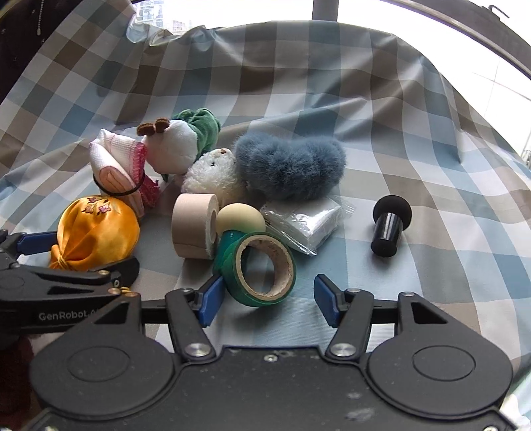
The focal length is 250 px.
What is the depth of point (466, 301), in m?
0.15
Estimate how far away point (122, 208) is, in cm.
18.1
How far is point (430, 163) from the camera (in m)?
0.32
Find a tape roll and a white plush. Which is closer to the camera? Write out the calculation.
Tape roll: pixel (194, 214), depth ~ 16.5 cm
White plush: pixel (212, 174), depth ~ 20.9 cm
Depths: 16.5 < 20.9
Answer: tape roll
